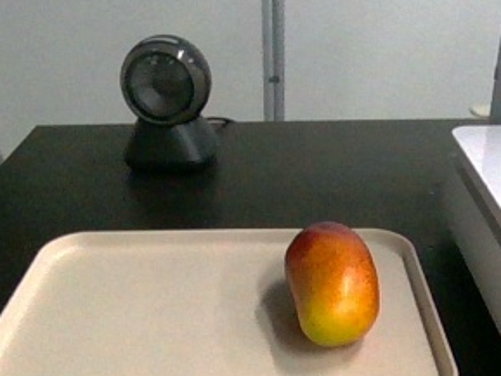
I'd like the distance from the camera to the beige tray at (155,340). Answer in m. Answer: Roughly 0.478 m.
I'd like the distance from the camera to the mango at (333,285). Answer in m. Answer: Roughly 0.443 m.
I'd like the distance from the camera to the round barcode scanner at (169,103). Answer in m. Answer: Roughly 0.717 m.
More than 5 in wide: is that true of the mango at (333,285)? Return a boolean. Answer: false
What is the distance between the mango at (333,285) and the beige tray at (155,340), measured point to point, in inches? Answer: Approximately 5.1 in.
